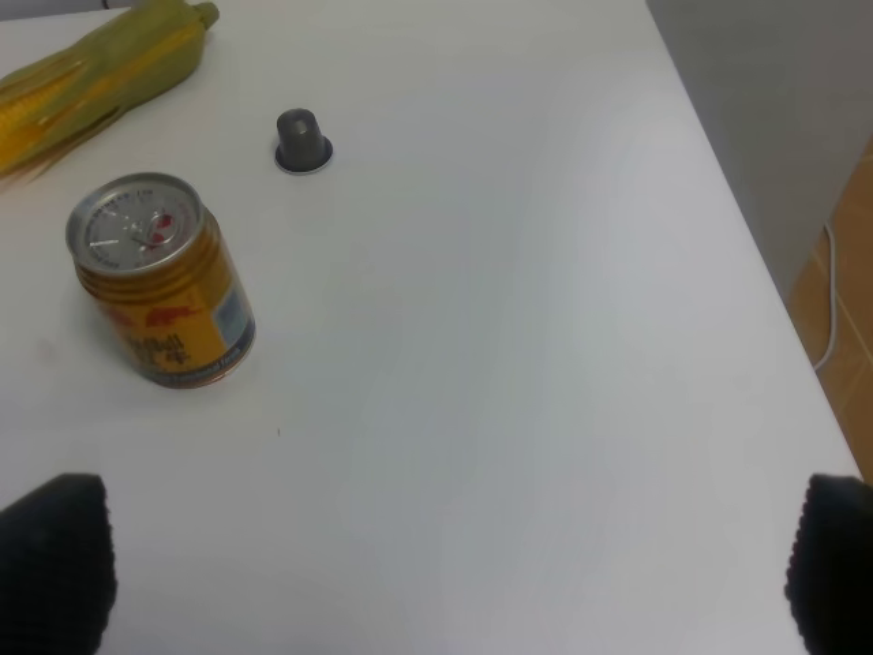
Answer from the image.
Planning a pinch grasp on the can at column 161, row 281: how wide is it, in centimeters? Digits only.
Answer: 6.3
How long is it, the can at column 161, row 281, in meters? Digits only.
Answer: 0.108
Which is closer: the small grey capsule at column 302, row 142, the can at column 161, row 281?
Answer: can
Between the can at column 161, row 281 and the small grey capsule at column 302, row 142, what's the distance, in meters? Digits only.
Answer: 0.176
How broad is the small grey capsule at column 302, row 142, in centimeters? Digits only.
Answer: 3.3
